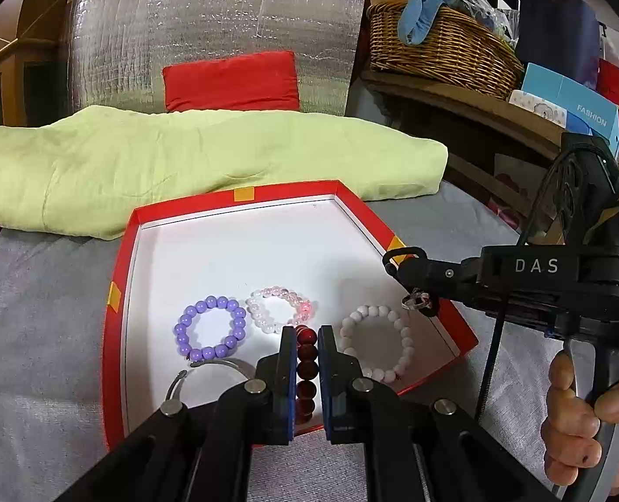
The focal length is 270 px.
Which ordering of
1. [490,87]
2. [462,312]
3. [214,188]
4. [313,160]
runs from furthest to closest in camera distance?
1. [490,87]
2. [313,160]
3. [214,188]
4. [462,312]

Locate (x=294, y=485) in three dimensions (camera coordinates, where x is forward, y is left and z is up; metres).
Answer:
(0.112, 0.008, -0.136)

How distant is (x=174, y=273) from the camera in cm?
23.1

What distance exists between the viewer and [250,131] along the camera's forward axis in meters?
0.356

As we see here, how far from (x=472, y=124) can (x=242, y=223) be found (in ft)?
2.990

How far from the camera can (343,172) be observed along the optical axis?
37.1 cm

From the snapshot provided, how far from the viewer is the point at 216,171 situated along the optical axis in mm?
309

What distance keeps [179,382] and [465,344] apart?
0.220m

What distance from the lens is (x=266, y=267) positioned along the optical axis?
0.251 meters

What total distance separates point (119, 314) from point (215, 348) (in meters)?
0.090

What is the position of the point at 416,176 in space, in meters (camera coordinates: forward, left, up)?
(0.416, -0.180, 0.127)

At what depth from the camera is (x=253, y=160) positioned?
333 millimetres

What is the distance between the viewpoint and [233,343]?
178 mm

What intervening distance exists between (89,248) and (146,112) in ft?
2.189

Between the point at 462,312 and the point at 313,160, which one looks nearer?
the point at 462,312

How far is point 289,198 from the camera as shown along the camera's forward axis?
33.9 cm

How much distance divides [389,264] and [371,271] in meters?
0.067

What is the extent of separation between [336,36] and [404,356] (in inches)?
37.41

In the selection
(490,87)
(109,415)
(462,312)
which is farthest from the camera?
(490,87)

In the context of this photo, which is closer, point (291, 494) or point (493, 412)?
point (291, 494)

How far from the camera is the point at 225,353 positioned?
0.171m

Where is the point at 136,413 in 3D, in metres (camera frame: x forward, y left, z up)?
(0.126, 0.115, -0.106)

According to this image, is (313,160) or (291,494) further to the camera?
(313,160)
